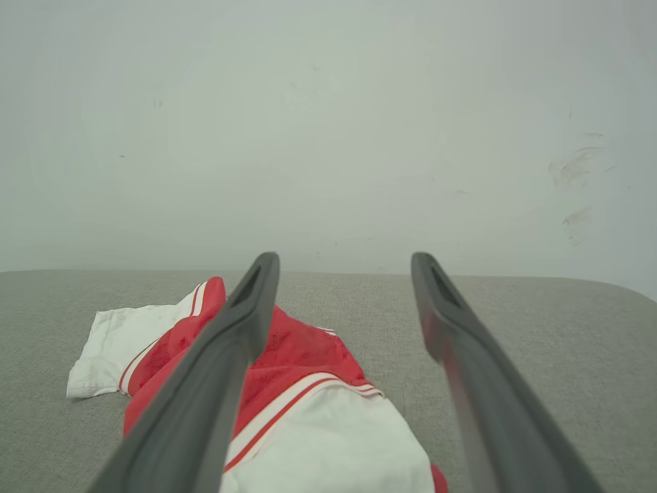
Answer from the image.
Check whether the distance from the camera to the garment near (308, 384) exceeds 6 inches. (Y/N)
Y

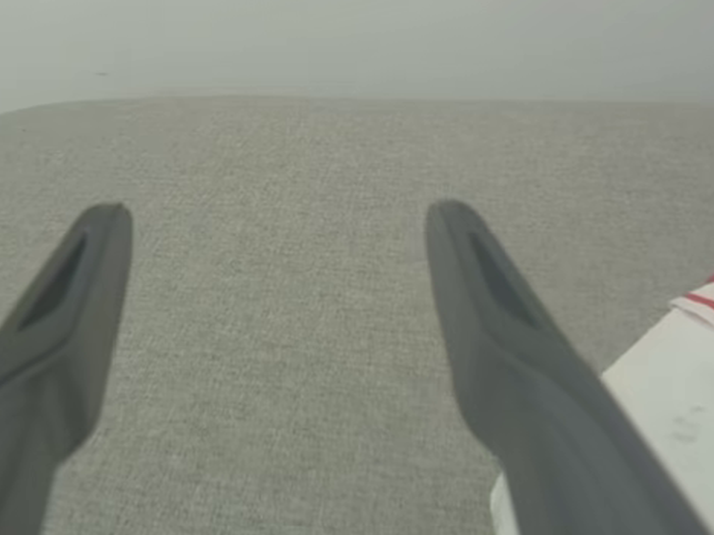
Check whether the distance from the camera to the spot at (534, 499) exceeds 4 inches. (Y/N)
N

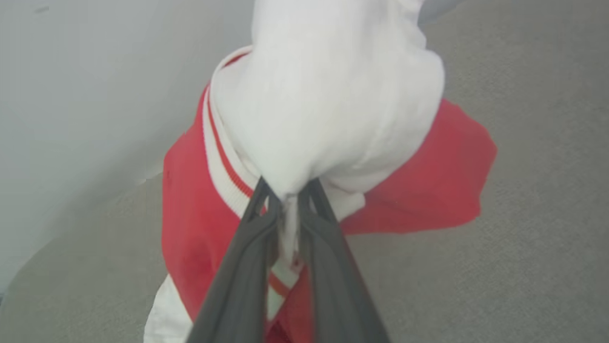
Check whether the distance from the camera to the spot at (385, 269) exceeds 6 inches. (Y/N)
Y

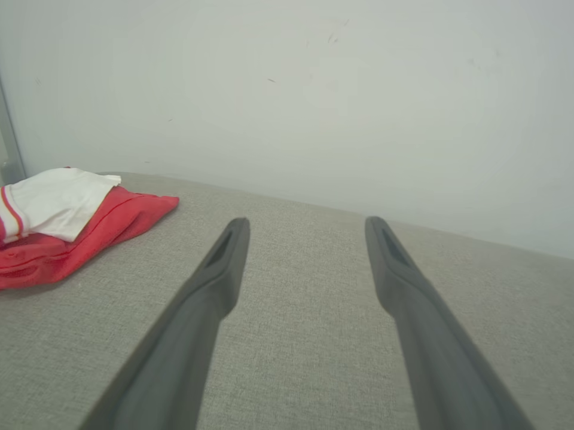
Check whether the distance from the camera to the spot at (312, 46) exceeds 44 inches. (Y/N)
N

